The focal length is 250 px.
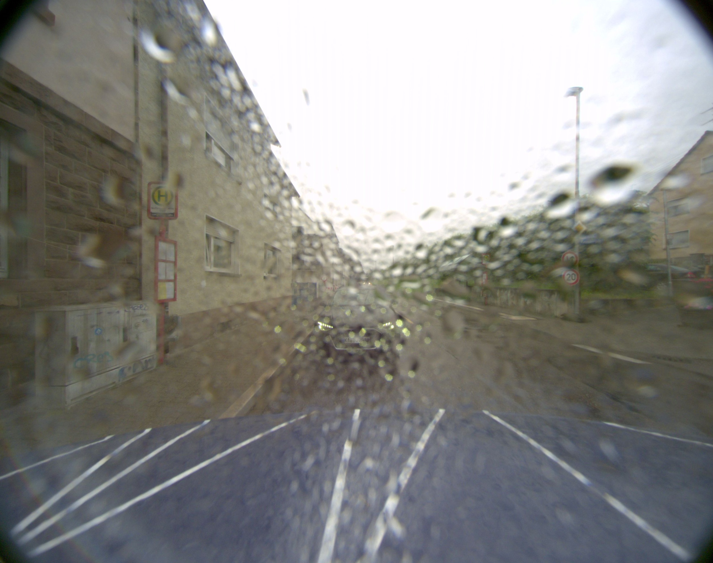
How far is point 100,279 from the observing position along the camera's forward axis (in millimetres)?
3566

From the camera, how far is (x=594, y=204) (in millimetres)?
9920

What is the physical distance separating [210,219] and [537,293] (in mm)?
12243

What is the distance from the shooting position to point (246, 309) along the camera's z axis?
8202 millimetres

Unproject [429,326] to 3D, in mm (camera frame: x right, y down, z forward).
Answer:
(2601, 1539, 9112)

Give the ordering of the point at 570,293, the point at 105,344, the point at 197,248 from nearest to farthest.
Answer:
the point at 105,344 < the point at 197,248 < the point at 570,293

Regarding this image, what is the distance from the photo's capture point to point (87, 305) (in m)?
3.38

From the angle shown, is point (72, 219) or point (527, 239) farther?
point (527, 239)

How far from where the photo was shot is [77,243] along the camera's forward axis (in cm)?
328

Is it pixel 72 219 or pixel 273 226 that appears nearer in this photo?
pixel 72 219

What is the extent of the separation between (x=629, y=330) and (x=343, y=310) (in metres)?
8.44

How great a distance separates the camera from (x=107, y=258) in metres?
3.68

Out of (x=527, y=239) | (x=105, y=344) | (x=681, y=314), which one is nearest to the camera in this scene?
(x=105, y=344)

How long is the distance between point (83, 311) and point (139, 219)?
5.46 ft

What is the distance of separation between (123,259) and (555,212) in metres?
15.6

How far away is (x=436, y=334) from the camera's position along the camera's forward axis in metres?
7.77

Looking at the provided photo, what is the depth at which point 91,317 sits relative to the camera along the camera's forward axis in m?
3.26

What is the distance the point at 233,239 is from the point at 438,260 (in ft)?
80.2

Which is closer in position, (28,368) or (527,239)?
(28,368)

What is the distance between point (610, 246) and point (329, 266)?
2468cm

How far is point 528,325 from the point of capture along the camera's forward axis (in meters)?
8.70

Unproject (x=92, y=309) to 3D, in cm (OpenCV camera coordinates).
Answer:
(-364, 34, 343)

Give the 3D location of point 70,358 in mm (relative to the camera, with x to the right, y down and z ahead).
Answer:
(-3248, 841, 2831)
